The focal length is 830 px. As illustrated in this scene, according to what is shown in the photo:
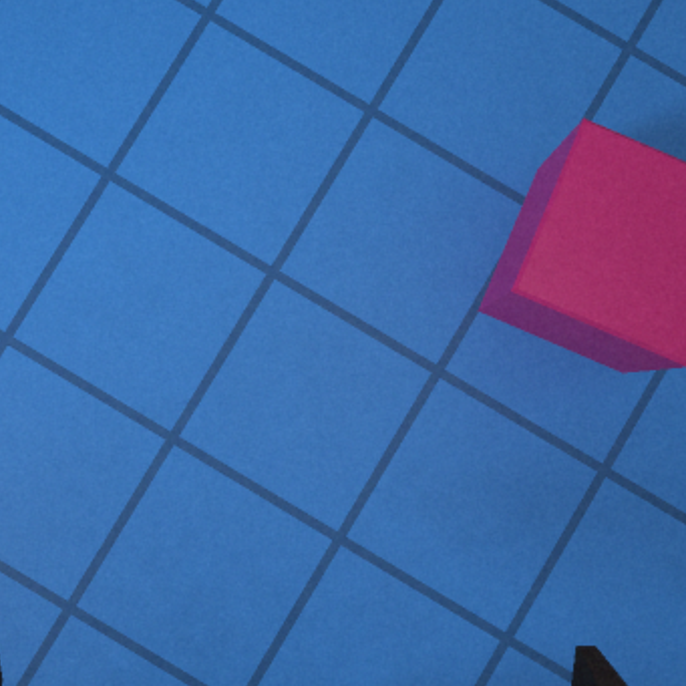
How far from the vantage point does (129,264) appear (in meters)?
0.251

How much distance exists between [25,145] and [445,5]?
0.446 feet

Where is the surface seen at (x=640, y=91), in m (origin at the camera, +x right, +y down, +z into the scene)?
(0.092, -0.078, 0.257)

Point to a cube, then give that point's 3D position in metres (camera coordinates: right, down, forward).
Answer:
(618, 252), at (0.068, -0.022, 0.205)

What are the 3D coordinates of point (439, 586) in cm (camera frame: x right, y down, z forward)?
(2.9, 7.3, 24.6)

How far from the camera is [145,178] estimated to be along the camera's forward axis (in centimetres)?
25.3

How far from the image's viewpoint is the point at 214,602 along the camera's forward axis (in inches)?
9.62

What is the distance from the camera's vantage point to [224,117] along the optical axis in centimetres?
25.5

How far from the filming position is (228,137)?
0.834 ft

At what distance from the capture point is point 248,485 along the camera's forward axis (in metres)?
0.247

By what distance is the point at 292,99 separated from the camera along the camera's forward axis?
255 millimetres

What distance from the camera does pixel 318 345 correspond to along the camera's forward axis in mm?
250
